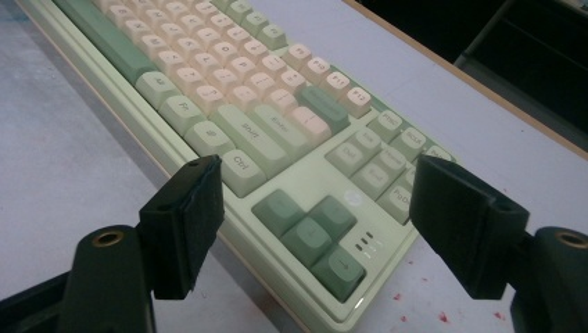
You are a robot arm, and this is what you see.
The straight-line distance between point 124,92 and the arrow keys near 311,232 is 128 millimeters.
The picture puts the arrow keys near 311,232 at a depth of 135 millimeters.
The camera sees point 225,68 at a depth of 200 millimeters.
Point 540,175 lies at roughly 294 millimeters from the camera.
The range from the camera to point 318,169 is 168 millimeters.
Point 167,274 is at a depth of 69 millimeters.
